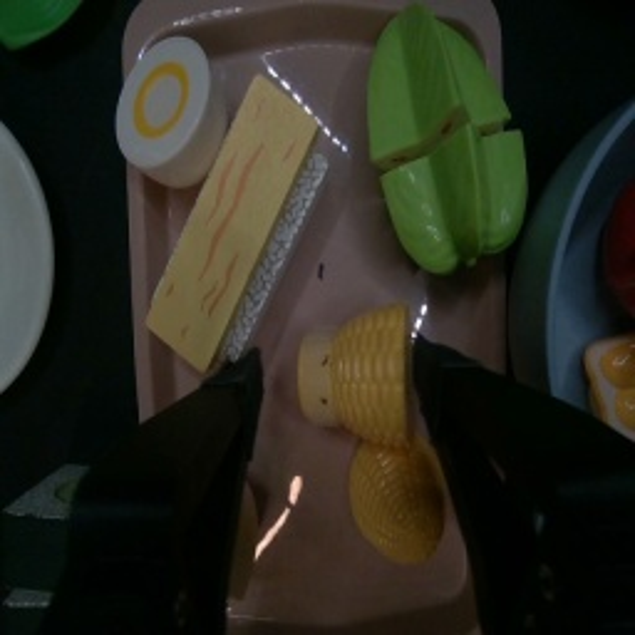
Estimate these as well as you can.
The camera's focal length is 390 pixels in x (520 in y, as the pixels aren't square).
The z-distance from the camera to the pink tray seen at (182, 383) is 6.9 inches.
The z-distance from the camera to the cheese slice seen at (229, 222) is 5.6 inches.
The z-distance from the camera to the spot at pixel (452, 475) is 4.6 inches.
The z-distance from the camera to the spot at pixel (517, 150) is 5.6 inches.
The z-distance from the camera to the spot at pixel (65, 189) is 6.9 inches.
